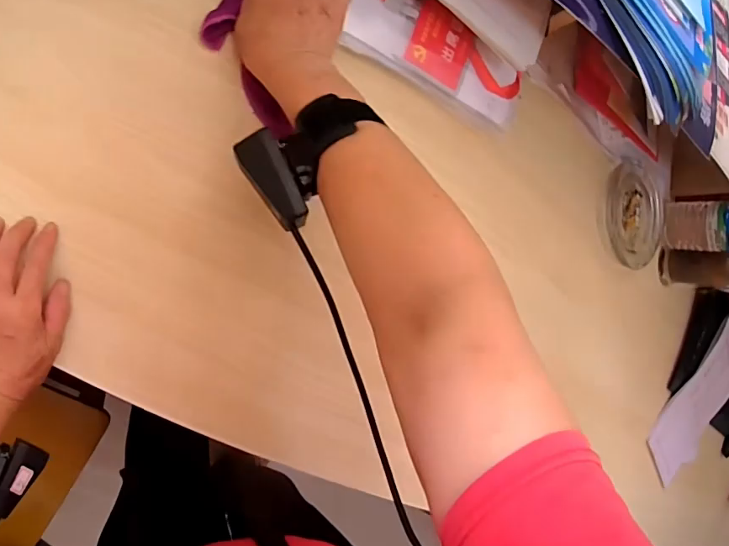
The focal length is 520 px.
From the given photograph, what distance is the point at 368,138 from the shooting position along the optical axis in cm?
31.1

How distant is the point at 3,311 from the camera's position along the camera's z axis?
306 mm

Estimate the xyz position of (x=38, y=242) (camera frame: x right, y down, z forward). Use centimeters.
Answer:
(-23.9, -1.9, 32.9)

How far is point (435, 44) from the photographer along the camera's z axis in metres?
0.467

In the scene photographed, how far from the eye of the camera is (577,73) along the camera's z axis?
1.846 feet

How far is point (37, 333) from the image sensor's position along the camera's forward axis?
0.322 m

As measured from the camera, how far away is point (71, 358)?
0.372 metres

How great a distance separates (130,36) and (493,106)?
0.356 m

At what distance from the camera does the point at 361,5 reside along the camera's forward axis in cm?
43.6

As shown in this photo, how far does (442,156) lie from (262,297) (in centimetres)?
22.0

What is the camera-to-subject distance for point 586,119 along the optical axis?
577 millimetres

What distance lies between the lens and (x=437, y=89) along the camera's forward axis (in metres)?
0.479

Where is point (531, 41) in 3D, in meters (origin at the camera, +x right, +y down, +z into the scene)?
(0.181, -0.214, 0.460)

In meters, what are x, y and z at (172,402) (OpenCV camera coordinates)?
(-0.158, 0.115, 0.413)

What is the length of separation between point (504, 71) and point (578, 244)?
0.223 metres
